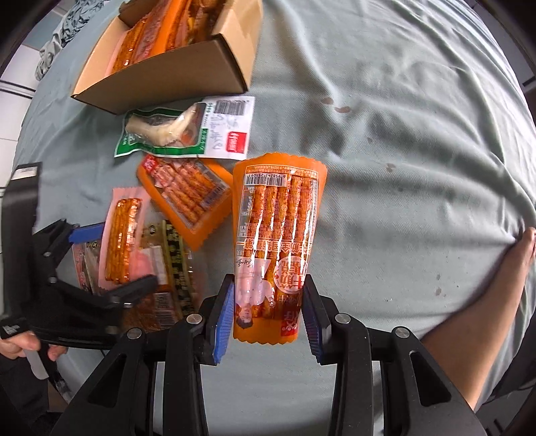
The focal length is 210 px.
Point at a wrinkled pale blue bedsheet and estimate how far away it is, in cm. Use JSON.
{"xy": [402, 134], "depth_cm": 14.5}
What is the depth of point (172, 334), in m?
0.062
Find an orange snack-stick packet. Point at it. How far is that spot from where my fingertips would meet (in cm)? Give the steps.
Where the fingertips would meet: pixel (274, 283), depth ≈ 12.9 cm
Orange snack-stick packet: pixel (276, 235), depth ≈ 10.0 cm
Ahead = object depth - fingertip depth = 10.0 - 12.9 = -2.9 cm
Right of the fingertips ≈ 0.1 cm
Down from the fingertips ≈ -3.2 cm
Distance = √(ahead² + right² + down²) = √((-2.9)² + 0.1² + (-3.2)²) = 4.3 cm
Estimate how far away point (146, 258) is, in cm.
16.6
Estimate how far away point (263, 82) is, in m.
0.155
